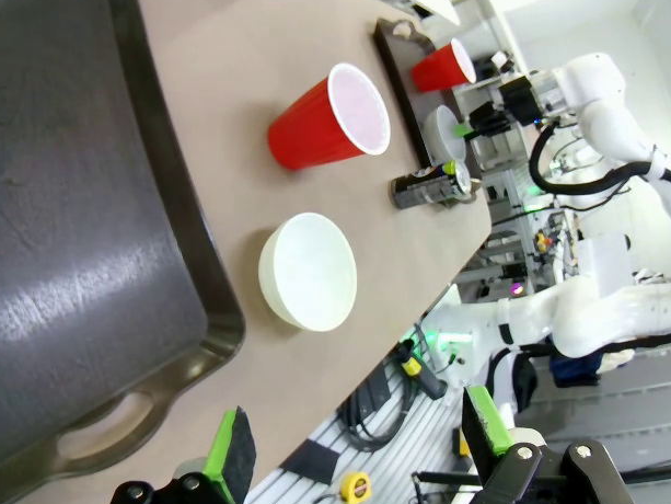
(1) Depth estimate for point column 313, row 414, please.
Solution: 395 millimeters
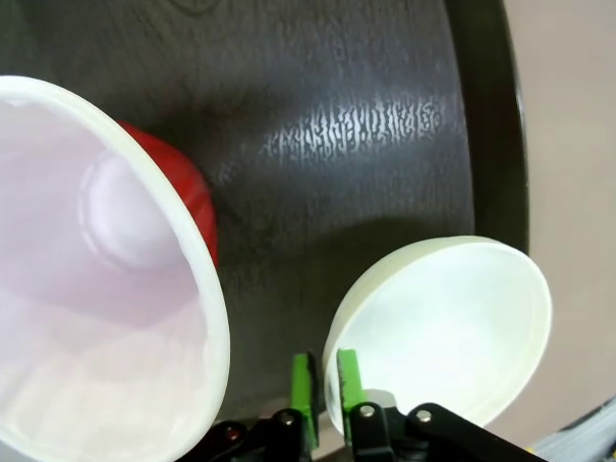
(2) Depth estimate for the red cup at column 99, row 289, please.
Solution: 138 millimeters
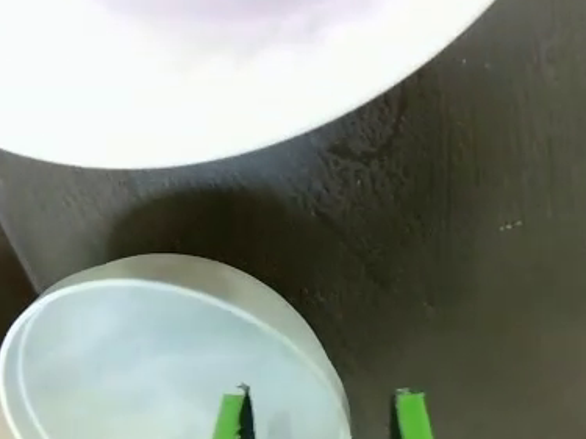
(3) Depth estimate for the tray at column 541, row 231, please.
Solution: 181 millimeters
